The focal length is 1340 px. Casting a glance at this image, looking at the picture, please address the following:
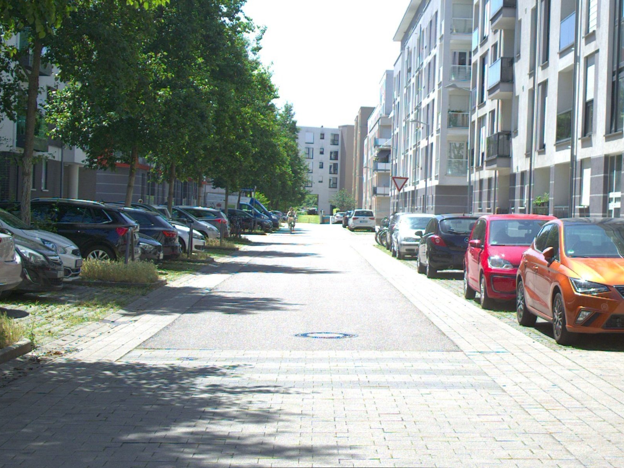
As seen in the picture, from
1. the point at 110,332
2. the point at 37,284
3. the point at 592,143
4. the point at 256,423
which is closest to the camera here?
the point at 256,423

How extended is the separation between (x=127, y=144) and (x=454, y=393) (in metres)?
29.9

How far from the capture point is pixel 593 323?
14.7m

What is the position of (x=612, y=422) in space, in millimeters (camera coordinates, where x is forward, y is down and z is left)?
(9882, 1386, -2228)

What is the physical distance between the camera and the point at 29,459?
8182 mm

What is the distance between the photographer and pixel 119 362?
1327 cm

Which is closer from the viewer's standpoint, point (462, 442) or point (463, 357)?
point (462, 442)

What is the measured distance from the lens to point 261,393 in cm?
1119

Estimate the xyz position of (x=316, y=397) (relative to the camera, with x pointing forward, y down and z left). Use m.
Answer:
(11.00, 1.34, -0.04)

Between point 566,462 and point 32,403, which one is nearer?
point 566,462

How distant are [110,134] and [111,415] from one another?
88.6 ft

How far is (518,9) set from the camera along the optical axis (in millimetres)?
50460

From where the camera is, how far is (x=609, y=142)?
3513 centimetres

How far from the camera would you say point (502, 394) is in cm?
1128

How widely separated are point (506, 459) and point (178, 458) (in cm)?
205

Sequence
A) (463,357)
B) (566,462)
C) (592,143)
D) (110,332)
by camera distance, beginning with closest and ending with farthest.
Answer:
(566,462) < (463,357) < (110,332) < (592,143)

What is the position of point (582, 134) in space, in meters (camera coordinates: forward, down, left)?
(37.99, -2.81, -7.71)

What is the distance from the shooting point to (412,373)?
1267cm

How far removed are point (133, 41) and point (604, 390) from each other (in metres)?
17.0

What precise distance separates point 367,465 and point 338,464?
18 centimetres

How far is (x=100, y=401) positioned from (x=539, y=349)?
20.2 ft

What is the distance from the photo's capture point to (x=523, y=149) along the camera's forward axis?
50.4 metres
